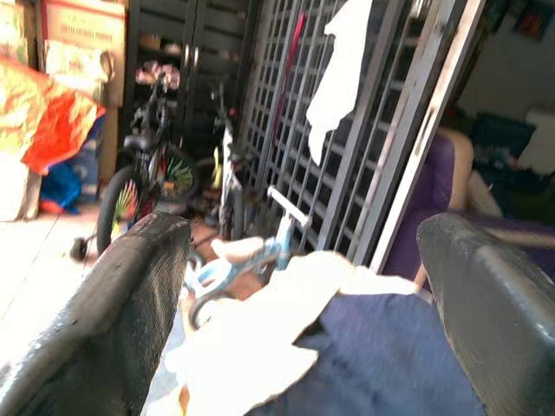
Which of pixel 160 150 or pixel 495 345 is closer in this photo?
pixel 495 345

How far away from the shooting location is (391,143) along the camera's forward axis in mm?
1184

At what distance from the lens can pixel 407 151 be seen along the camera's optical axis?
1165 mm

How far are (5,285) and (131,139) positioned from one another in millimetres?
544

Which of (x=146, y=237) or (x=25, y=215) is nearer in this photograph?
(x=146, y=237)

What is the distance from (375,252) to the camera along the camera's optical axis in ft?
4.15

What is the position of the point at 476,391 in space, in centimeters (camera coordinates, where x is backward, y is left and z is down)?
(-7.8, -4.4, 4.2)

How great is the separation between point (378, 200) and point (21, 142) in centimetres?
124.6

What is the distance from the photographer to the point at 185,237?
0.300ft

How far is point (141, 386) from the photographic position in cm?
7.3

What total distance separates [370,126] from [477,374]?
4.251ft

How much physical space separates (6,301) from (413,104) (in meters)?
1.32

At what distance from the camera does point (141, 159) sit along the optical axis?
1.11 m

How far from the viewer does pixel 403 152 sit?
1.16 metres

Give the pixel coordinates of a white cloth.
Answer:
[342,65]

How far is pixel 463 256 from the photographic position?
0.08m

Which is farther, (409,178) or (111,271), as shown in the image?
(409,178)

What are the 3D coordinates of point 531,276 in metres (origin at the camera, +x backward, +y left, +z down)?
(-0.066, -0.048, 0.014)
